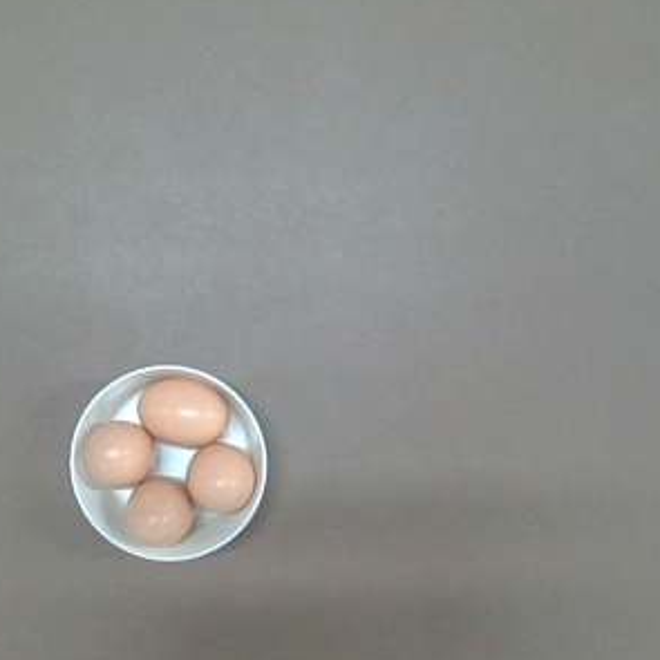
Q: Suppose you stand behind the camera facing the same way. Which shoulder, left or right, is the white bowl at pixel <115, 403> closer to?
(A) left
(B) right
A: A
Q: Bucketing x into two bins where bin 0 is the right half, which does the brown egg at pixel <159, 508> fall in, column 0 or column 1?
(A) column 0
(B) column 1
A: B
Q: Is it a mistake to try to cover the brown egg at pixel <159, 508> with a cloth cut exactly to the outline of the white bowl at pixel <115, 403>?
(A) no
(B) yes
A: A
Q: Would you advise leaving a smaller empty area for the white bowl at pixel <115, 403> than for the brown egg at pixel <159, 508> on a desk?
(A) yes
(B) no
A: B
